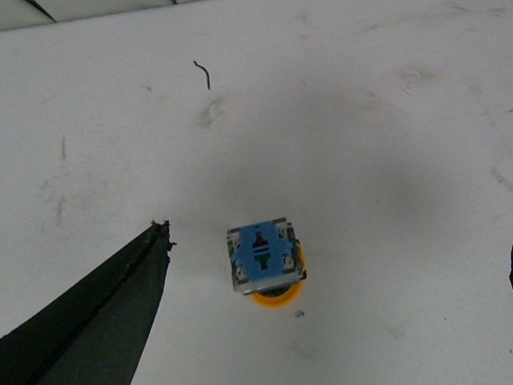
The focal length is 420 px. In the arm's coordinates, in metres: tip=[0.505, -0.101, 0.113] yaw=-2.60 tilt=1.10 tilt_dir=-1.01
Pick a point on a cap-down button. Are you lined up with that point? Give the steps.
Cap-down button: at (263, 257)
Spot straight below the gripper: (317, 338)
Offset right in the image ~ -0.029 m
Offset up in the image ~ 0.028 m
Image right, in the arm's axes = (cos(yaw), sin(yaw)) = (cos(-2.60), sin(-2.60)) = (-0.857, -0.516)
Image up, in the arm's axes = (-sin(yaw), cos(yaw)) = (0.516, -0.857)
Move = offset right * image right + offset up * image up = -0.029 * (-0.857, -0.516) + 0.028 * (0.516, -0.857) = (0.039, -0.009) m
New position = tip + move = (0.505, -0.101) + (0.039, -0.009) = (0.544, -0.110) m
Distance to move = sqrt(0.039**2 + (-0.009)**2) = 0.040 m
Lined up (within 0.02 m)? 0.040 >= 0.02, so no
